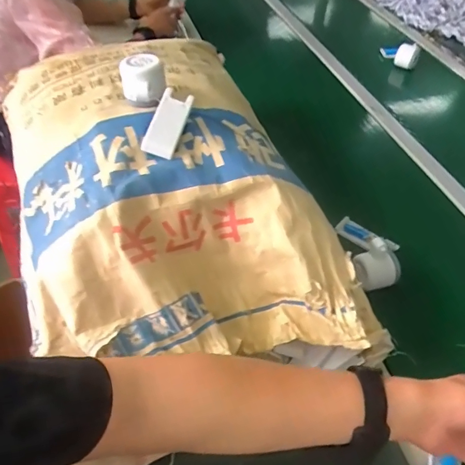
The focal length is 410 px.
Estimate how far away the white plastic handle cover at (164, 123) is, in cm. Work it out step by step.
Edges: (171, 88), (146, 152)
Real size ≈ 8.6 cm
Apparent size = √((171 − 146)² + (152 − 88)²) = 69 px
Distance from the camera = focal length × real size / apparent size = 410 × 8.6 / 69 = 51.1 cm
